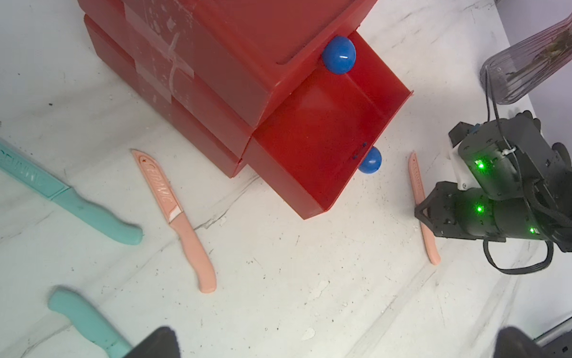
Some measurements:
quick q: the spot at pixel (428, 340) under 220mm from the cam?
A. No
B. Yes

A

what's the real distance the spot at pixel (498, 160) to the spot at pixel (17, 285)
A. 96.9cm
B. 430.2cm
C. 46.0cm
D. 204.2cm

C

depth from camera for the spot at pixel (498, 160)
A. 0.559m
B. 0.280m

B

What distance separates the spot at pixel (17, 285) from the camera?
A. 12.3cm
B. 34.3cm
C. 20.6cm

B

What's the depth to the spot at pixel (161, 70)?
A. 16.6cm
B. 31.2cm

B

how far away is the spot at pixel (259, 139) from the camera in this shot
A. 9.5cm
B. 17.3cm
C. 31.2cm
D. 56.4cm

C

